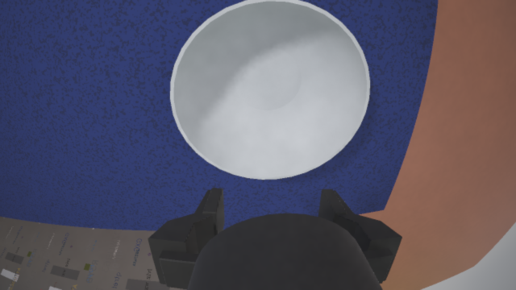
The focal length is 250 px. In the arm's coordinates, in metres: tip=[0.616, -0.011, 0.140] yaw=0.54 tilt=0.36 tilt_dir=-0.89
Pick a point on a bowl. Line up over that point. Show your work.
Bowl: pixel (269, 89)
Spot straight below the gripper: (259, 101)
Error right in the image ≈ 0.011 m
Error up in the image ≈ 0.014 m
Image right, in the arm's axes = (cos(yaw), sin(yaw)) = (cos(0.54), sin(0.54)) = (0.858, 0.514)
Image up, in the arm's axes = (-sin(yaw), cos(yaw)) = (-0.514, 0.858)
Move = error right * image right + error up * image up = 0.011 * (0.858, 0.514) + 0.014 * (-0.514, 0.858) = (0.002, 0.018) m
Goal = tip + move = (0.616, -0.011) + (0.002, 0.018) = (0.618, 0.007) m
Length of the move = sqrt(0.002^2 + 0.018^2) = 0.018 m
Already lined up (within 0.02 m)? 0.018 < 0.02, so yes
